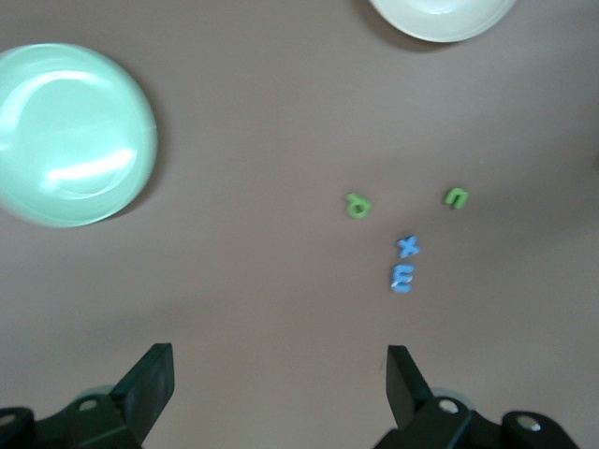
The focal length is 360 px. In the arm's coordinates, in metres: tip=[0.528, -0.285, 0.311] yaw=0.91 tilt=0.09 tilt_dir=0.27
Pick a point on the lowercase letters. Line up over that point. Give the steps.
Lowercase letters: pixel (402, 278)
Spot straight below the gripper: (278, 243)
Error right in the picture ~ 0.163 m
Error up in the picture ~ -0.050 m
Picture right, in the arm's axes = (cos(yaw), sin(yaw)) = (cos(0.91), sin(0.91)) = (0.614, 0.790)
Picture up, in the arm's axes = (-sin(yaw), cos(yaw)) = (-0.790, 0.614)
Move = error right * picture right + error up * picture up = 0.163 * (0.614, 0.790) + (-0.050) * (-0.790, 0.614) = (0.140, 0.098) m
New position = tip + move = (0.528, -0.285) + (0.140, 0.098) = (0.668, -0.187) m
Distance to move = sqrt(0.140**2 + 0.098**2) = 0.171 m
Lined up before the move (within 0.02 m)? 0.171 >= 0.02, so no
